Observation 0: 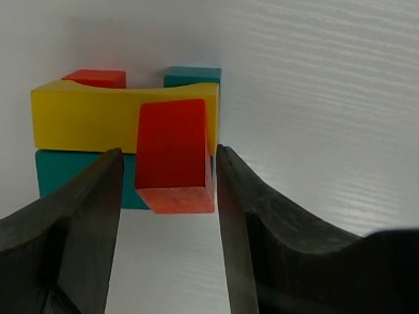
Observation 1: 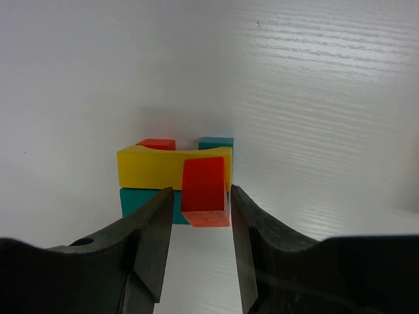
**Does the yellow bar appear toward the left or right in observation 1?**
Left

